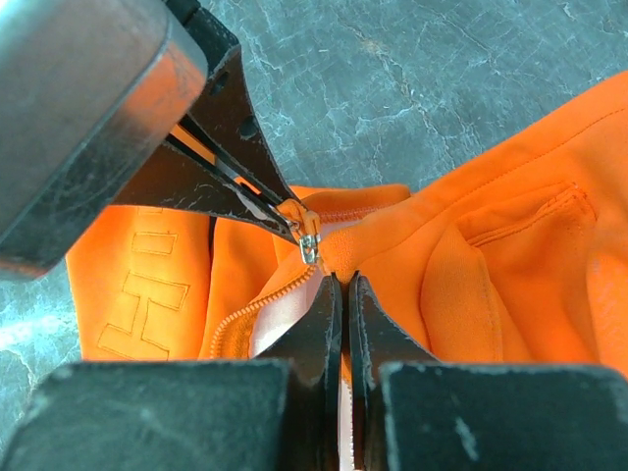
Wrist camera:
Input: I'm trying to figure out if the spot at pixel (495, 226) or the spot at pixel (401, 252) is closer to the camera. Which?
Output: the spot at pixel (401, 252)
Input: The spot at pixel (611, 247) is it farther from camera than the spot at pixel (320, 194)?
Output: no
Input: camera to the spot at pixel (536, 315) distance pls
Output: 21.4cm
